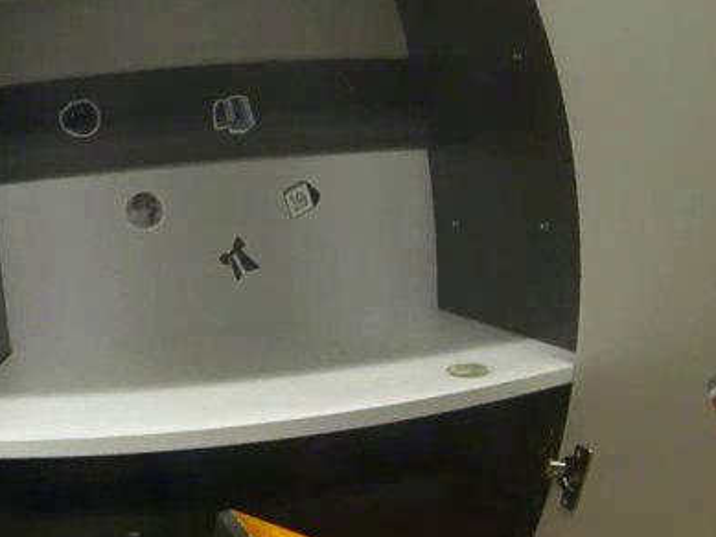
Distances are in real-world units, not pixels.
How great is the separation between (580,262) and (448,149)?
0.794ft

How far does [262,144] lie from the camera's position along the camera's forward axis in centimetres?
60.7

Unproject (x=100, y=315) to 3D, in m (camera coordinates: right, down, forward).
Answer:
(-0.260, 0.056, 0.554)

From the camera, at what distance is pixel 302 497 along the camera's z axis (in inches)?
22.14

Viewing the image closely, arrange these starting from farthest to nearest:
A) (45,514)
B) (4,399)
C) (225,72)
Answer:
(225,72), (45,514), (4,399)

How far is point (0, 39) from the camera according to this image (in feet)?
1.612

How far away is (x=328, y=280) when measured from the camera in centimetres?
64.6

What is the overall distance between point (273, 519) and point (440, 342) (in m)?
0.239

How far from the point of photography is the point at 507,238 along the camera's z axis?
553mm

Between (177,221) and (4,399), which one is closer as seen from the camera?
(4,399)

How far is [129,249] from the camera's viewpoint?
0.561 metres

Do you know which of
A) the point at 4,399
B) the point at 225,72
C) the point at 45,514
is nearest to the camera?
the point at 4,399

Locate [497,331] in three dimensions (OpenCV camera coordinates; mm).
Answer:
(137, 64, 549)

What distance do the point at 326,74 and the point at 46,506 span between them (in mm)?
607

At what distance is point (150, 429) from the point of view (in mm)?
327

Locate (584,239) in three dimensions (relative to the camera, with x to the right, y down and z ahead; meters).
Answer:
(0.184, -0.024, 0.442)

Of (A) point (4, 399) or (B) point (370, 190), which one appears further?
(B) point (370, 190)

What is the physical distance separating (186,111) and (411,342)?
1.124 ft

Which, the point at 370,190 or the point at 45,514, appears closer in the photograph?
the point at 45,514

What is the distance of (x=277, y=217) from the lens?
618mm

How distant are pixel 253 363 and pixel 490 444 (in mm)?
263

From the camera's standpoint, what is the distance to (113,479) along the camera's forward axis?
53.5 cm

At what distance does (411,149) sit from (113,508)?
54.5 cm
